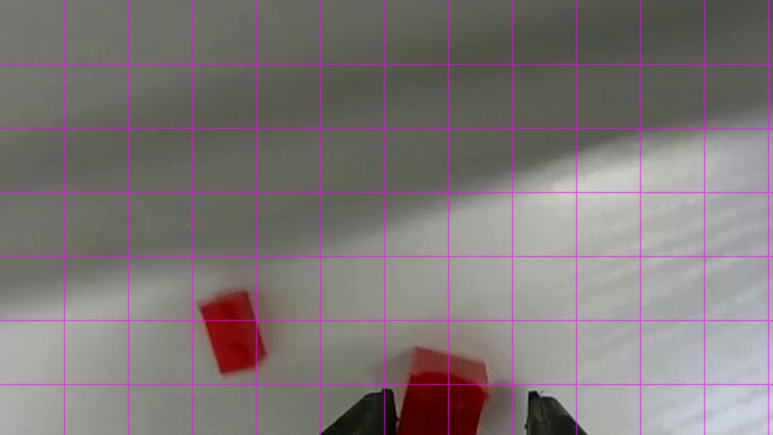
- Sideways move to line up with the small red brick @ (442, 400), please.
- 0.3 cm left.
